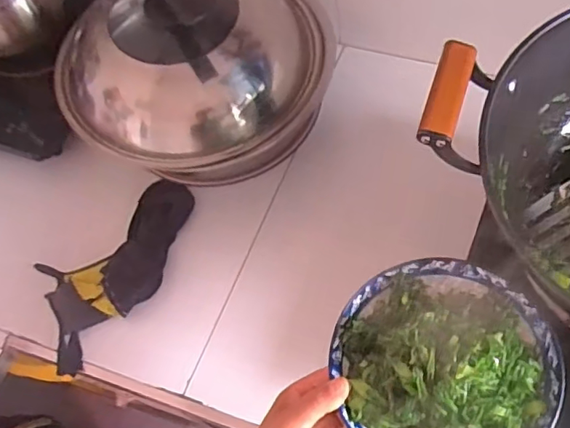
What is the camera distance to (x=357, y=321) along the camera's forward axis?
1.411ft

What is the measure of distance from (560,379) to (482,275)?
0.104 m

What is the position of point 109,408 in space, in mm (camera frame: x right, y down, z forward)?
(-404, 464, 1284)

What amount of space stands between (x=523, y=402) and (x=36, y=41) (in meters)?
0.861

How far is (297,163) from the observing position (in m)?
0.790

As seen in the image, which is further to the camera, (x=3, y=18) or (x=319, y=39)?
(x=3, y=18)

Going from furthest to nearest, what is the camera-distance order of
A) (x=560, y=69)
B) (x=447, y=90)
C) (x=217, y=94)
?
(x=217, y=94) → (x=560, y=69) → (x=447, y=90)

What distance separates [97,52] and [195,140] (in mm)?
157

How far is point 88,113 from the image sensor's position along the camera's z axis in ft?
2.453

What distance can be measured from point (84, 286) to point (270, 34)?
0.405m

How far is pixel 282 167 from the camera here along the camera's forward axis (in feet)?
2.587

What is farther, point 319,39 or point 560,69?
point 319,39

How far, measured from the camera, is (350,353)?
0.431 metres

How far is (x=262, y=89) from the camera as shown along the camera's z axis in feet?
2.459

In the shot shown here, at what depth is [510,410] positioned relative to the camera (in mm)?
378

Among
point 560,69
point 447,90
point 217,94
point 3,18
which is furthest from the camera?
point 3,18

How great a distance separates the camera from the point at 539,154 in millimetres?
531

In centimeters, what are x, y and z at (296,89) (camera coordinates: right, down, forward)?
(2.3, -15.7, 75.5)

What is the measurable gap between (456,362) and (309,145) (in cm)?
47.5

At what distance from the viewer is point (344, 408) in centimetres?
39.9

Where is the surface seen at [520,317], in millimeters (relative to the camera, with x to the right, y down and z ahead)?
(196, 86, 424)

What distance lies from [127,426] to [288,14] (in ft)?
3.232

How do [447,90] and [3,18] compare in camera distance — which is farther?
[3,18]
